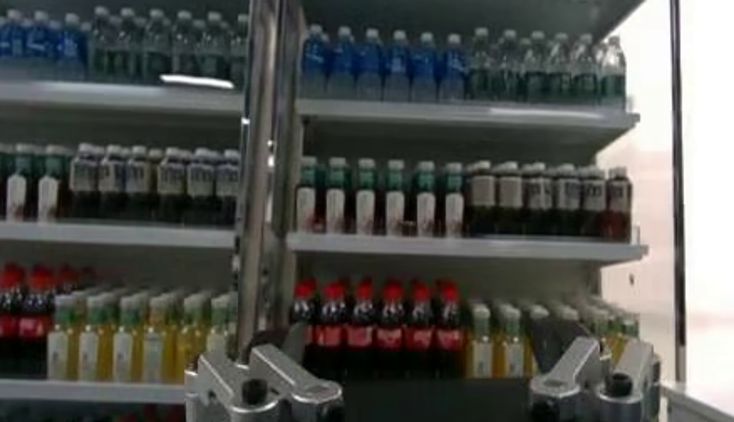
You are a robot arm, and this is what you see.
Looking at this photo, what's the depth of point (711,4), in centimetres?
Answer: ~191.1 cm
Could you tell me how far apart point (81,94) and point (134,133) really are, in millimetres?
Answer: ~267 mm
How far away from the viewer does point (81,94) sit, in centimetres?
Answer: ~137.4 cm
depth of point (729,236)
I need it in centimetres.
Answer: ~184.8 cm
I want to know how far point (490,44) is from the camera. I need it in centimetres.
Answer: ~143.1 cm
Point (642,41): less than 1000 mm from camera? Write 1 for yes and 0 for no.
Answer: 0
